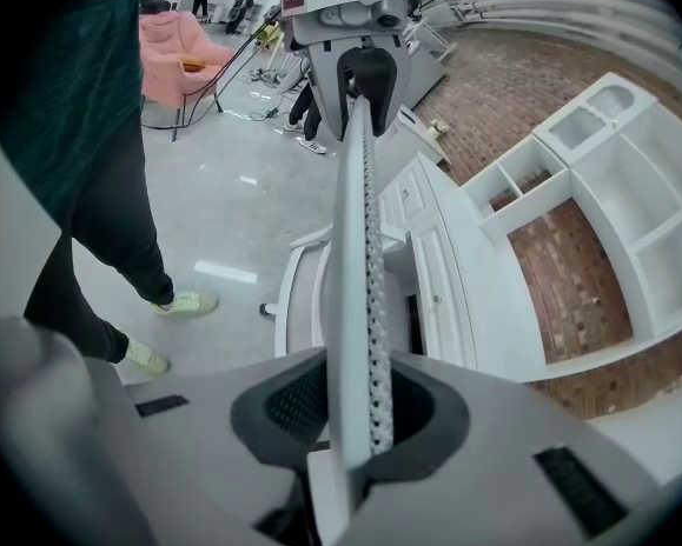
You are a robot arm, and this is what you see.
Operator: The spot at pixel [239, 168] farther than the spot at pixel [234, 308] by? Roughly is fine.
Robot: Roughly 25 cm.
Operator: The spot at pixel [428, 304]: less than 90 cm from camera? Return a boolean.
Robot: True
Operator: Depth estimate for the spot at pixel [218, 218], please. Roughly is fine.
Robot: Roughly 86 cm.
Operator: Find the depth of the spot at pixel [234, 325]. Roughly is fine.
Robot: Roughly 74 cm.
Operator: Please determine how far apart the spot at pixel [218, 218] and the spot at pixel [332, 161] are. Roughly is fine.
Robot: Roughly 117 cm.
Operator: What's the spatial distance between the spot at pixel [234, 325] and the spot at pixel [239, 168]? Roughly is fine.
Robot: Roughly 100 cm.
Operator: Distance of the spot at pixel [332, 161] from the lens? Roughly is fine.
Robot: Roughly 152 cm.
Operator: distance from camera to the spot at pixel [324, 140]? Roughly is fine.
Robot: Roughly 159 cm.
